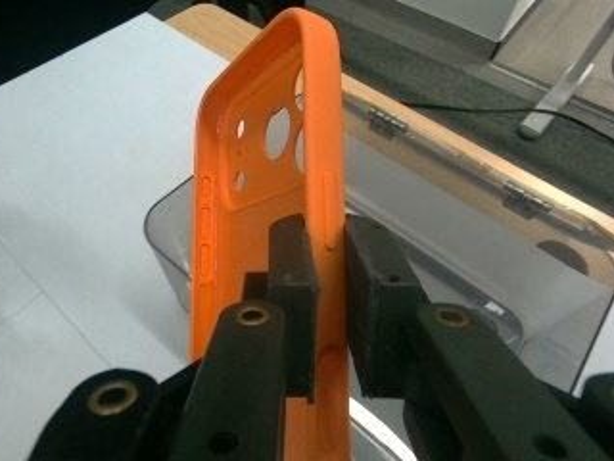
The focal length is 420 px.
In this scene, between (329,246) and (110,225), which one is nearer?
(329,246)

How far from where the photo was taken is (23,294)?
12.09 inches

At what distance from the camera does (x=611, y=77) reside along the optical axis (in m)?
1.524

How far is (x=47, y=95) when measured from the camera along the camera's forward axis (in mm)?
425

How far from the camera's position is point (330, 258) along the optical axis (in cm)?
9.4

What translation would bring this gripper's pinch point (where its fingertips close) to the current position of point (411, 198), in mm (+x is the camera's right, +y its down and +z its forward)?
(91, -35, 270)

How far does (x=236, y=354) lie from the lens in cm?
6.0

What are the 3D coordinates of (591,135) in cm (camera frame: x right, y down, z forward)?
(91.8, -30.7, 138.7)

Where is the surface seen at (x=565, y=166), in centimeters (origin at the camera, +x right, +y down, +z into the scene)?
(78.4, -19.6, 130.5)

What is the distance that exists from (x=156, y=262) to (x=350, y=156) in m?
0.204

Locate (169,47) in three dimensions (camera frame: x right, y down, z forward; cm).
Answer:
(-16.3, -21.8, 48.6)

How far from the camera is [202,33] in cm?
53.7

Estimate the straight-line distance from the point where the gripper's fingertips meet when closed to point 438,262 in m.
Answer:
0.258

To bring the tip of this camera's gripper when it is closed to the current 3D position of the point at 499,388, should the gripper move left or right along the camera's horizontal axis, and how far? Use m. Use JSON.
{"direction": "right", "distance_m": 0.022}

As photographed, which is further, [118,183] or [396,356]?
[118,183]

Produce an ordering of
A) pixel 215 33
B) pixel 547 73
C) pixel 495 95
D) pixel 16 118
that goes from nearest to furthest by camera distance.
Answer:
pixel 16 118
pixel 215 33
pixel 495 95
pixel 547 73

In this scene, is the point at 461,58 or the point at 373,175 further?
the point at 461,58

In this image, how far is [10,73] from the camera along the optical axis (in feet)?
1.536

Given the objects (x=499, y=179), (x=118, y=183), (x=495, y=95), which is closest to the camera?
(x=499, y=179)

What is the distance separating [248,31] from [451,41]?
1.308 meters

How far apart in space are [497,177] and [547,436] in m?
0.255

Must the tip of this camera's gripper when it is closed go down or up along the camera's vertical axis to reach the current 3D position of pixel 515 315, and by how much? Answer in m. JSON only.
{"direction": "down", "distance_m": 0.059}

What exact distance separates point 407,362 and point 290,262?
0.091ft

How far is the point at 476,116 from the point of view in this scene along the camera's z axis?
141.5 cm

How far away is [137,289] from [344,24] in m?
1.638

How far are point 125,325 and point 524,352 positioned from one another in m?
0.292

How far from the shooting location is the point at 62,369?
11.04 inches
